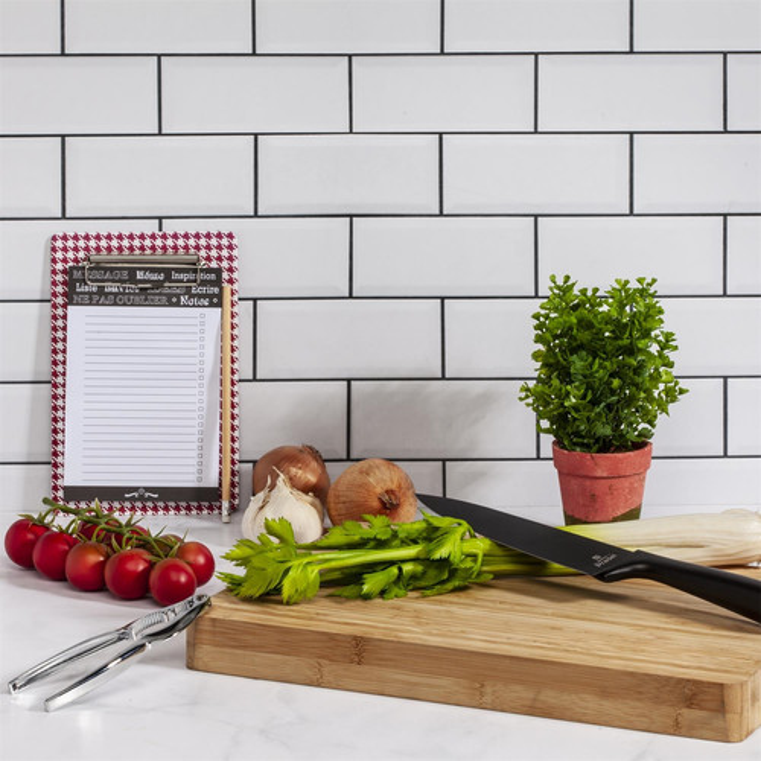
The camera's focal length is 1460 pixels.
The direct distance between the lined notepad paper at (143,388) and the surface at (291,381) works out to 0.14 m.
In camera coordinates, the lined notepad paper has a depth of 1.37 m.
The z-distance from the camera to the celery bunch at (373,560) is 1.05 m.
Comparing the cherry tomato at (87,566) with the surface at (233,366), the nearer to the camera is the cherry tomato at (87,566).
The celery bunch at (373,560) and the terracotta pot at (601,484) sit about 0.26 m from each other.
The z-distance from the camera to the terracotta pot is 1.23 m.
